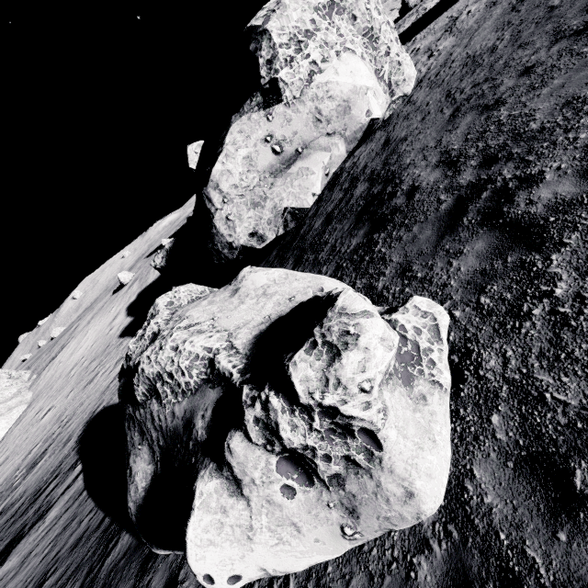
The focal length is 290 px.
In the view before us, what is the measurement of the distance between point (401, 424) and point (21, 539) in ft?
61.9

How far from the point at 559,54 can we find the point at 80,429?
93.6 ft

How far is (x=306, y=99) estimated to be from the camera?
12.8 meters

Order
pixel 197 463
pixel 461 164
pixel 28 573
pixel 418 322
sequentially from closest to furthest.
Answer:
pixel 418 322 < pixel 197 463 < pixel 461 164 < pixel 28 573

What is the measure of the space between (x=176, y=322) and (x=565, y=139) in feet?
23.0

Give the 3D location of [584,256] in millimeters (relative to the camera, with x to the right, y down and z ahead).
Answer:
(3104, -397, 3139)

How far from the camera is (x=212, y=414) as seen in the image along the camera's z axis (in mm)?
3293

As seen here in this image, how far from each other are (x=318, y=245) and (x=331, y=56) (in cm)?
863

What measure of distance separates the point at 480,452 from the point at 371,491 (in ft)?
3.51

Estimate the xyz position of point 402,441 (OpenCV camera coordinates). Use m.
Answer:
(0.84, 1.14, 2.27)

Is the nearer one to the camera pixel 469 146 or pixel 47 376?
pixel 469 146

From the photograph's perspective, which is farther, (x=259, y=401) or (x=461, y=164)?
(x=461, y=164)

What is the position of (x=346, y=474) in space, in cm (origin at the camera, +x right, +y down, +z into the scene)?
(44, 150, 244)

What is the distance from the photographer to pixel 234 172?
45.4 feet

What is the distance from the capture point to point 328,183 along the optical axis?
16359 millimetres

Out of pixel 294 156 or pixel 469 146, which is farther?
pixel 294 156

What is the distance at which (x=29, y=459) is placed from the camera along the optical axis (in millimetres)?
22016

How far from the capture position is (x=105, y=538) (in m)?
7.29

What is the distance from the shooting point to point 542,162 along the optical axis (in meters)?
4.68

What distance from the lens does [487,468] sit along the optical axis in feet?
8.11

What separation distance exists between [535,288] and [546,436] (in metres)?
1.71

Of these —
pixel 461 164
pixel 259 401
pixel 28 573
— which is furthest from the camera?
pixel 28 573

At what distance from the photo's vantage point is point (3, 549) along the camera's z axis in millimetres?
13258
